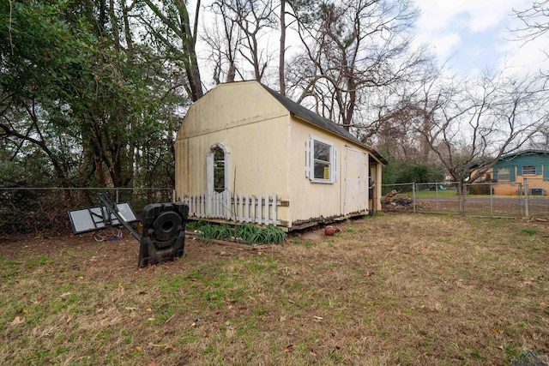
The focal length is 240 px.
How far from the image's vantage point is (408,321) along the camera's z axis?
2270mm

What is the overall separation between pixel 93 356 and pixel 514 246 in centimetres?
695

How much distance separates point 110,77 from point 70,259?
3.48m

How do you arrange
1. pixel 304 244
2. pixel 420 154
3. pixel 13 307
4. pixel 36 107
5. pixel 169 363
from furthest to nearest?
1. pixel 420 154
2. pixel 36 107
3. pixel 304 244
4. pixel 13 307
5. pixel 169 363

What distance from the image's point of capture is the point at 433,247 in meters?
4.87

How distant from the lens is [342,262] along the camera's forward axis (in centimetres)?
398

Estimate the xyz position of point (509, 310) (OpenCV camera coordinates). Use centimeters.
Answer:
(240, 131, 243)

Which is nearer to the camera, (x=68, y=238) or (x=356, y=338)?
(x=356, y=338)

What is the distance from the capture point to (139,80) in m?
5.72

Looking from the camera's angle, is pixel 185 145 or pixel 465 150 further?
pixel 465 150

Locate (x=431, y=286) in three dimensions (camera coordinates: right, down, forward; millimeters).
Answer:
(1990, 1319, 3027)

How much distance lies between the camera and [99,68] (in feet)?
15.0

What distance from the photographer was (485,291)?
9.47 ft

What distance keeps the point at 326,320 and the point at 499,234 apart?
247 inches

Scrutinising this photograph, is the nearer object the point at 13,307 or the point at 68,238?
the point at 13,307

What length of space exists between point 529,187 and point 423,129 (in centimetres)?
1097

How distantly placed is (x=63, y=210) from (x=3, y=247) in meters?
1.40

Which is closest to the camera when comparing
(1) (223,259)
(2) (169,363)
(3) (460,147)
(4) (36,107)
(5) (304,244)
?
(2) (169,363)

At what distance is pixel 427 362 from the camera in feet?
5.76

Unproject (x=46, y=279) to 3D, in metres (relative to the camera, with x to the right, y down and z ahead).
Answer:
(-3.16, 1.33, 3.30)

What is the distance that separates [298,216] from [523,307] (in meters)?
3.73

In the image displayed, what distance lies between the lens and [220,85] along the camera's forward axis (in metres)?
6.54

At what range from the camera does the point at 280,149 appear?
533cm
